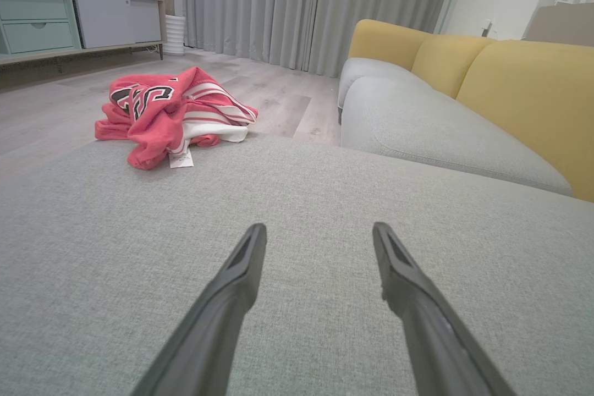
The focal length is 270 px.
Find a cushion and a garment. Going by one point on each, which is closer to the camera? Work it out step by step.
Cushion: at (409, 124), depth ≈ 73.0 cm
Garment: at (162, 110), depth ≈ 30.4 cm
Depths: 30.4 < 73.0
Answer: garment
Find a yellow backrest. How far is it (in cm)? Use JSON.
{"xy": [575, 98], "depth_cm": 76.7}
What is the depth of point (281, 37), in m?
3.334
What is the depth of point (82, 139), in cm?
106.2
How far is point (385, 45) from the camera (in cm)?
251.6
